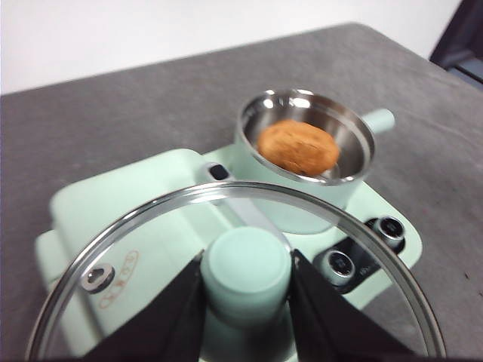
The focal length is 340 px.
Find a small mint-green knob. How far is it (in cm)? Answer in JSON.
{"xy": [245, 264], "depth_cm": 10.8}
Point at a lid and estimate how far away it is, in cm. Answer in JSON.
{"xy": [136, 273], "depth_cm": 30.0}
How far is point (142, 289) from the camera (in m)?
0.282
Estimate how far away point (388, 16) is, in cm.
106.4
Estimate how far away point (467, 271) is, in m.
0.459
